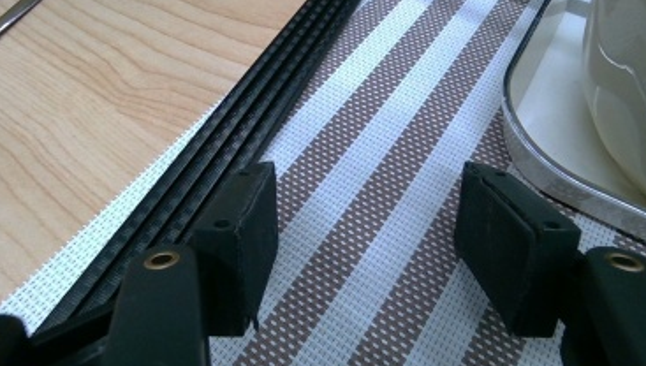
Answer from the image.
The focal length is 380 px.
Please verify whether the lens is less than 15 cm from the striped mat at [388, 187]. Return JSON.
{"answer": true}
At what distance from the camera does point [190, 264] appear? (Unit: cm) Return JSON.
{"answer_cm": 6.3}
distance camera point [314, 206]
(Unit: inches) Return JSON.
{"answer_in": 4.5}
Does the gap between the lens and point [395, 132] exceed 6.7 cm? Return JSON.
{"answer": true}
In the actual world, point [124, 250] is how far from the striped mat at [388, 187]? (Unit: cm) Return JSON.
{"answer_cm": 7.6}
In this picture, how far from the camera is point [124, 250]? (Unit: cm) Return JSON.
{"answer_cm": 10.5}
